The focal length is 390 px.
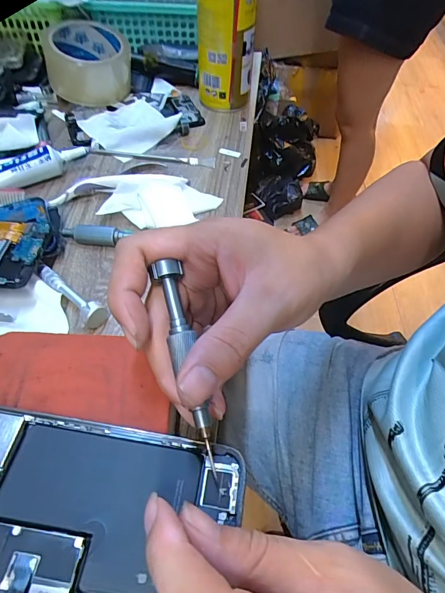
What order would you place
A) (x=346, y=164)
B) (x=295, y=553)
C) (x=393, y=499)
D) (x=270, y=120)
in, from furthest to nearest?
(x=270, y=120) → (x=346, y=164) → (x=393, y=499) → (x=295, y=553)

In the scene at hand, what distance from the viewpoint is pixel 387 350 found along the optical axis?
0.460 metres

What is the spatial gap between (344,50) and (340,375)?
34.71 inches

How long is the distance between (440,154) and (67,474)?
377mm

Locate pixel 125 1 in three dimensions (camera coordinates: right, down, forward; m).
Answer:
(-0.135, -0.408, 0.545)

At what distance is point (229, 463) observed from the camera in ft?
0.646

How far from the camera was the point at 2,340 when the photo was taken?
0.793ft

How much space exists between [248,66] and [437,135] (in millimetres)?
1945

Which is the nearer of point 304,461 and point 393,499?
point 393,499

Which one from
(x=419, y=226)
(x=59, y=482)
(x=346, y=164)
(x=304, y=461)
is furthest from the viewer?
(x=346, y=164)

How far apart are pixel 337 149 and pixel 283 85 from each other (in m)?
0.403

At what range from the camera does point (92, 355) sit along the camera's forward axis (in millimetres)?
234

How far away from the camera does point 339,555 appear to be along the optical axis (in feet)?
0.529

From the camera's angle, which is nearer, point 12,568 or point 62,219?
point 12,568

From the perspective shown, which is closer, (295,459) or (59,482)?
(59,482)

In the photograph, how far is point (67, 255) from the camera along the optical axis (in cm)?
34.1

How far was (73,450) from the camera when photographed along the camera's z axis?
0.637 feet

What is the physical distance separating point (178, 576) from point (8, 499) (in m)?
0.096

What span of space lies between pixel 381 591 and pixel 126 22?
0.680m

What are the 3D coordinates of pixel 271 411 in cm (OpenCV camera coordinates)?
(5.4, 12.8, 43.7)

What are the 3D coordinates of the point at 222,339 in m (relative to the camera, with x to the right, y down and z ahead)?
(0.000, 0.020, 0.181)

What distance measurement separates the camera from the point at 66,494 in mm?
181

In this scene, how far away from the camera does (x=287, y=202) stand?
4.848 ft
